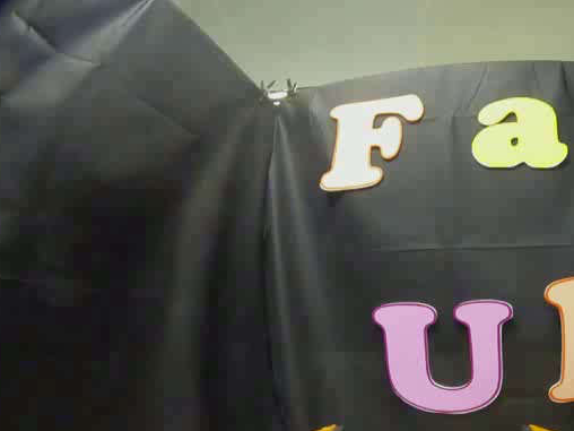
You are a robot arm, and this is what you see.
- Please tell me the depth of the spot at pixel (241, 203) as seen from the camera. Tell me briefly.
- The spot at pixel (241, 203) sits 36 inches from the camera.
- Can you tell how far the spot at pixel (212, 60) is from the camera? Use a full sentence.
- The distance between the lens and the spot at pixel (212, 60) is 35 inches.
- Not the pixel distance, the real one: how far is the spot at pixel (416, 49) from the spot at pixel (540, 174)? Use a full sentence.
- The 3D distance between the spot at pixel (416, 49) and the spot at pixel (540, 174) comes to 68 inches.
